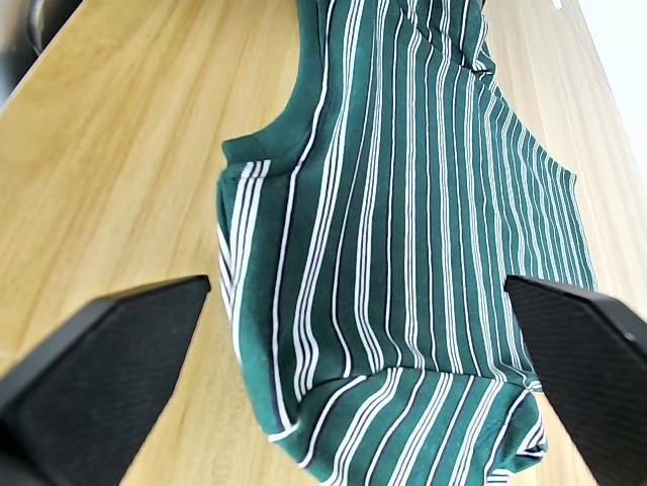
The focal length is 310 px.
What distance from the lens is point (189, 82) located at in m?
0.164

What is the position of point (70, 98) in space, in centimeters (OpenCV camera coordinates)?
(-11.2, -6.9, 13.0)

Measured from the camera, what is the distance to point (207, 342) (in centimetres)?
13.6

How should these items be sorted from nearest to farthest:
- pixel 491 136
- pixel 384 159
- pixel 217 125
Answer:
pixel 217 125, pixel 384 159, pixel 491 136

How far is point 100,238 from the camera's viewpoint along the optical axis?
125mm

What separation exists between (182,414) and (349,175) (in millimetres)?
153

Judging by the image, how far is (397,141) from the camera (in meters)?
0.238

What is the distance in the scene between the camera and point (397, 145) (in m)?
0.237

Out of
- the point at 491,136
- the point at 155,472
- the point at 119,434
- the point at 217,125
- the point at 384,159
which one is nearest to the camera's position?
the point at 119,434

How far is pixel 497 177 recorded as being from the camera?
0.317 m

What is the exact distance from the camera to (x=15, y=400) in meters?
0.042

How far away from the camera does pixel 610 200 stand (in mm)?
508

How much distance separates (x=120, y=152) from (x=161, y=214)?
32mm

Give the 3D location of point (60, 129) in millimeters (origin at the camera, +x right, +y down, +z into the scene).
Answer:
(-113, -54, 126)

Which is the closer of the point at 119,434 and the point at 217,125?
the point at 119,434

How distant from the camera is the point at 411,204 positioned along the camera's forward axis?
0.754 feet

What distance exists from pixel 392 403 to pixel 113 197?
16.6cm

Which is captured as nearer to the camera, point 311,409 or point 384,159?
point 311,409

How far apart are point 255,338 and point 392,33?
0.276 meters

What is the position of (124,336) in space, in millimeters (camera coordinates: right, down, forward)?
(-41, 15, 60)

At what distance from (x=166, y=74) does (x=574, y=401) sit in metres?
0.208

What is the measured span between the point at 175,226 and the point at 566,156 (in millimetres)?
535

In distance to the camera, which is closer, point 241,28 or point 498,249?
point 241,28
